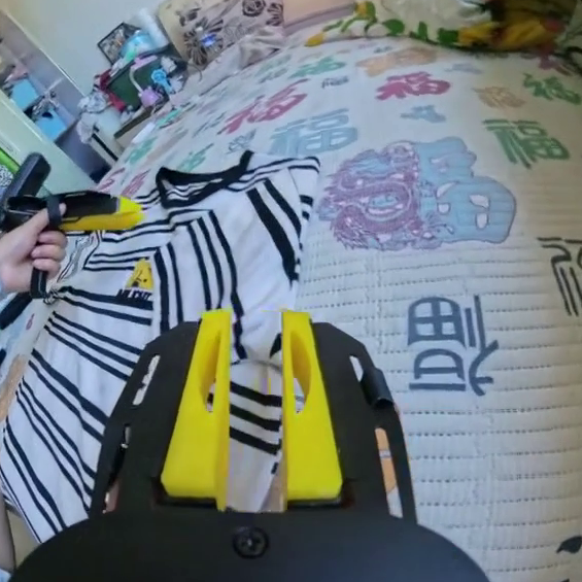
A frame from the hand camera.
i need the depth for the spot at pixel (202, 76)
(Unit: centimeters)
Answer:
127.3 centimeters.
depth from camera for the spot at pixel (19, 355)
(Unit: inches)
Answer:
19.9 inches.
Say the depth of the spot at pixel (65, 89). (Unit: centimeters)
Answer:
181.9 centimeters.
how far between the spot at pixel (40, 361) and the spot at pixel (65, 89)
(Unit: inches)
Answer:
116.0 inches.
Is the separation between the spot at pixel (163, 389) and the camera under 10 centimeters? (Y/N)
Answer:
Y.
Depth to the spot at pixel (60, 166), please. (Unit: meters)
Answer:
2.156 meters.
